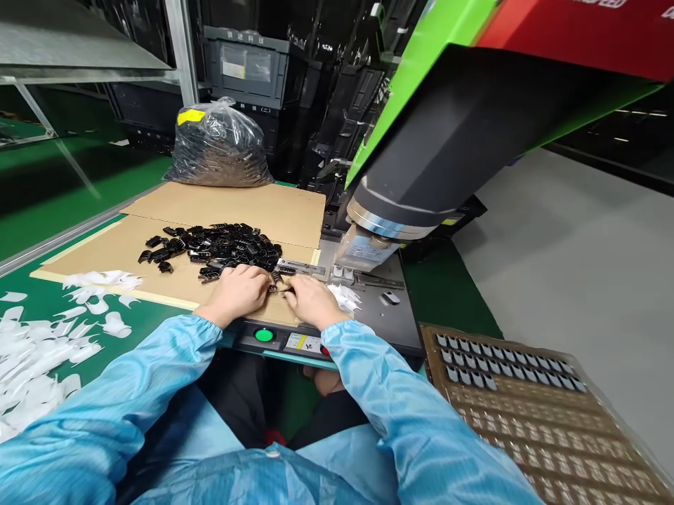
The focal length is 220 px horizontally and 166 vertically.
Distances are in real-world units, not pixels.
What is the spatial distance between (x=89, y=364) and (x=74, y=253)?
1.080 ft

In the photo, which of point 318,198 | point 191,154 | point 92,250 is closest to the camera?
point 92,250

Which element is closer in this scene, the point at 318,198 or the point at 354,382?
the point at 354,382

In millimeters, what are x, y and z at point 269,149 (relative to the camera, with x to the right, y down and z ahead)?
(-402, -820, 1275)

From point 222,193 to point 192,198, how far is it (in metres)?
0.112

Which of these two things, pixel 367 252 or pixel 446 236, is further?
pixel 446 236

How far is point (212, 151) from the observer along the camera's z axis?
2.059 feet

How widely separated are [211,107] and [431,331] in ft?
3.701

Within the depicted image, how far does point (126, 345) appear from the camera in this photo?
1.061 feet

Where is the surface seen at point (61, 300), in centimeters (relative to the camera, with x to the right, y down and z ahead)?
(-51.2, 12.2, 33.3)

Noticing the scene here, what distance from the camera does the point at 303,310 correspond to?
1.377 feet

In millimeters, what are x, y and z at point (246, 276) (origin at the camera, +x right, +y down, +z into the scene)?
(-175, 64, 411)

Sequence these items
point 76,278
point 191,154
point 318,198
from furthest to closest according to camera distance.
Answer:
point 318,198, point 191,154, point 76,278

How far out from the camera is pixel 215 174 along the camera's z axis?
70.4cm

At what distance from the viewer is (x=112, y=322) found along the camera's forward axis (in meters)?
0.333

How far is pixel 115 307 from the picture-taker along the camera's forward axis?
355 mm

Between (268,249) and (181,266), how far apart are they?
0.211 meters

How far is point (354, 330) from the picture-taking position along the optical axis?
1.277 feet

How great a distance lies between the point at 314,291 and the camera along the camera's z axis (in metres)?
0.442

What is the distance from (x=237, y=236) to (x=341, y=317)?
38.2 centimetres

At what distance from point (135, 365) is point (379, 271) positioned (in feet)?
1.985

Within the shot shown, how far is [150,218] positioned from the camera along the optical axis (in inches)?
21.64
